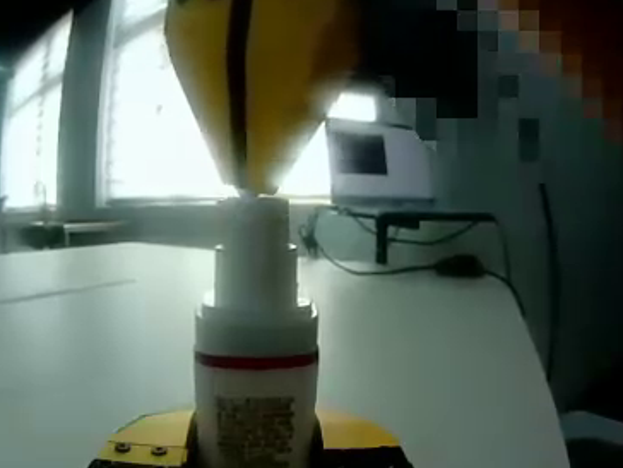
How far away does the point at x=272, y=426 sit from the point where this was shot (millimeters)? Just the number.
73

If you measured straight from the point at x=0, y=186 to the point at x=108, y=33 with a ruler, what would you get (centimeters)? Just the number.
233.0

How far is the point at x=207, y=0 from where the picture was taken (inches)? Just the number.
2.7

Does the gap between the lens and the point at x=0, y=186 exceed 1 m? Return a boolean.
True

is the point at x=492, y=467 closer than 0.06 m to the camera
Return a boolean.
False

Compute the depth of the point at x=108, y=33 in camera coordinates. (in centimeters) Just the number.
216.5

